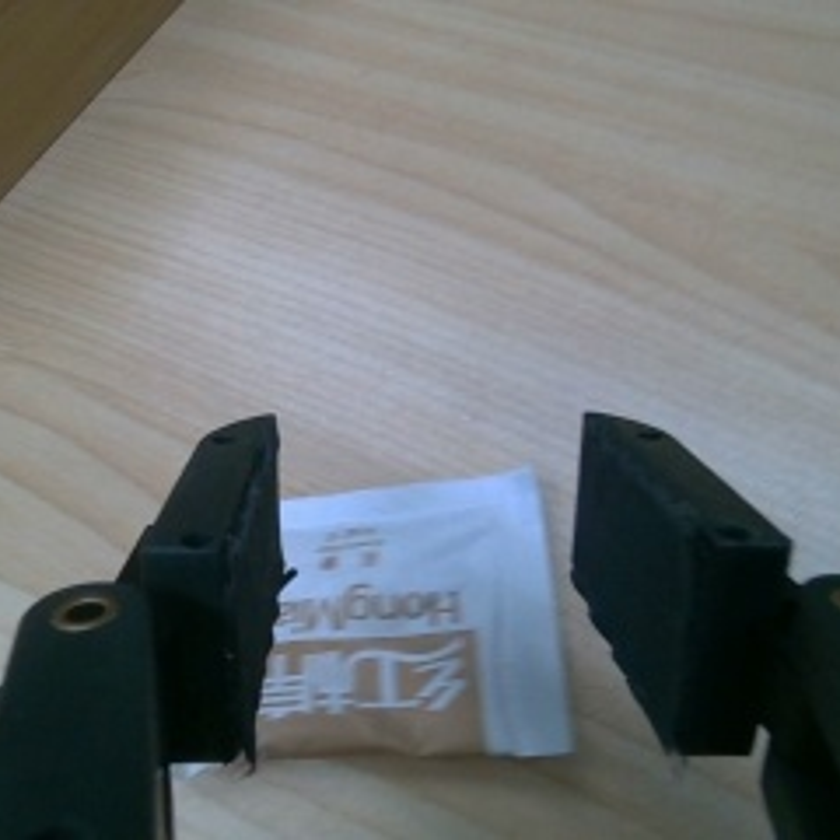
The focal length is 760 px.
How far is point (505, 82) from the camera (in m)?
0.20
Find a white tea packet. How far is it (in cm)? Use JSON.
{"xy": [414, 656], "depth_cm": 12.7}
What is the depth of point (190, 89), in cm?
22.0
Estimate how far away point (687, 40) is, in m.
0.19
